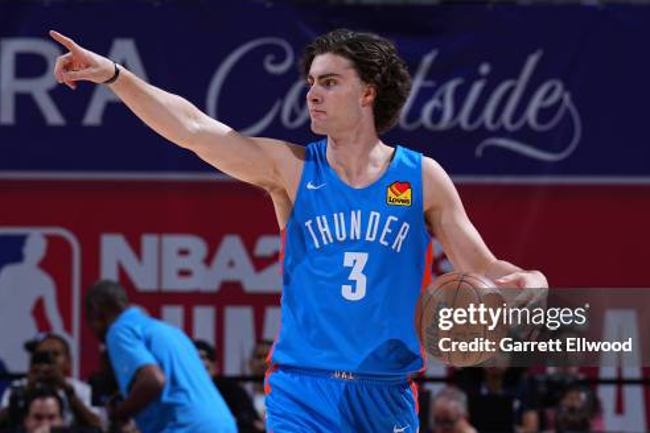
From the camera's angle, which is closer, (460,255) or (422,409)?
(460,255)

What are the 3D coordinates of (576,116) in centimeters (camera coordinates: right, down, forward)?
(180, -71, 2029)

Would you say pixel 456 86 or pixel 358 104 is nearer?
pixel 358 104

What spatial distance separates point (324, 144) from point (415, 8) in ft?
33.2

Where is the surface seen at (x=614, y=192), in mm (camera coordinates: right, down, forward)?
(2078, -175, 20322)

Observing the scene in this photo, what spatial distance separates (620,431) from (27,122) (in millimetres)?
4736

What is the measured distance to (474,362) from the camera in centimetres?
945

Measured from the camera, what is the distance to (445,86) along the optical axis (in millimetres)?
20188

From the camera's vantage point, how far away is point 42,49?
2005 cm

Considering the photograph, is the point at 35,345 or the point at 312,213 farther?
the point at 35,345

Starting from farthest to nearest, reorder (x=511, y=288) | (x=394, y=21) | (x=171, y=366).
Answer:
(x=394, y=21) > (x=171, y=366) > (x=511, y=288)

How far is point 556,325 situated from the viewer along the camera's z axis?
10003 mm

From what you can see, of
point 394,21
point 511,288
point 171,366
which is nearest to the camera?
point 511,288

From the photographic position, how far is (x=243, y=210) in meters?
20.2

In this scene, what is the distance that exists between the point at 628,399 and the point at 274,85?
3371 millimetres

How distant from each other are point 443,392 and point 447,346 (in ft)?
27.2

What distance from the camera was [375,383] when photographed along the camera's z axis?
956 centimetres

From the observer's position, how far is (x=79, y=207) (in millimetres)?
20232

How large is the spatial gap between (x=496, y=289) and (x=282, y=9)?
11.0 metres

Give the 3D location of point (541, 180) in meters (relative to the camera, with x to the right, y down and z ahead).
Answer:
(1.54, -0.26, 20.16)

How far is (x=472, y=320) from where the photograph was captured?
942cm

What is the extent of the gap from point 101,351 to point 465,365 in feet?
35.0

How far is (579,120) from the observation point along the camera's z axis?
2030 cm
